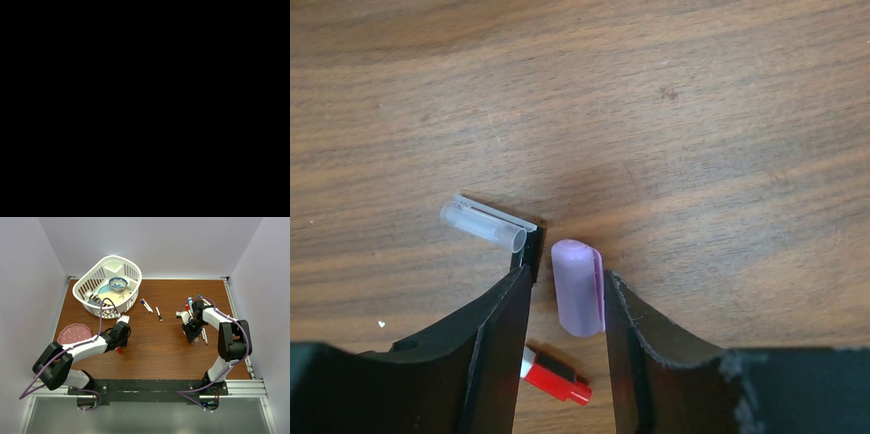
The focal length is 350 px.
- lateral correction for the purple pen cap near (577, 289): right: 0.2 inches
